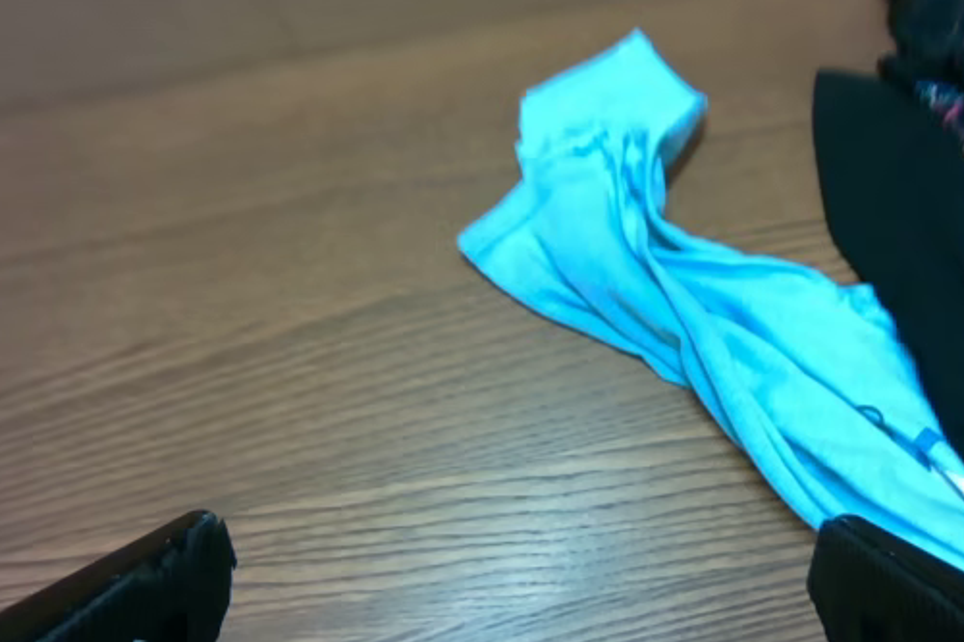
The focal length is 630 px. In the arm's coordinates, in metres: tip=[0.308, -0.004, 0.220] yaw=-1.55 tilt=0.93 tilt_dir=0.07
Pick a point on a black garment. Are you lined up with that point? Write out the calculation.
Black garment: pixel (909, 211)
Going straight down, the gripper lands at: (555, 625)
Error right in the image: about 0.221 m
Error up in the image: about 0.227 m
Image right, in the arm's axes = (cos(yaw), sin(yaw)) = (cos(-1.55), sin(-1.55)) = (0.021, -1.000)
Image up, in the arm's axes = (-sin(yaw), cos(yaw)) = (1.000, 0.021)
Move = error right * image right + error up * image up = 0.221 * (0.021, -1.000) + 0.227 * (1.000, 0.021) = (0.232, -0.216) m
Target = tip + move = (0.308, -0.004) + (0.232, -0.216) = (0.540, -0.220) m
Distance to move = sqrt(0.232^2 + (-0.216)^2) = 0.317 m
Lined up (within 0.02 m)? 0.317 >= 0.02, so no
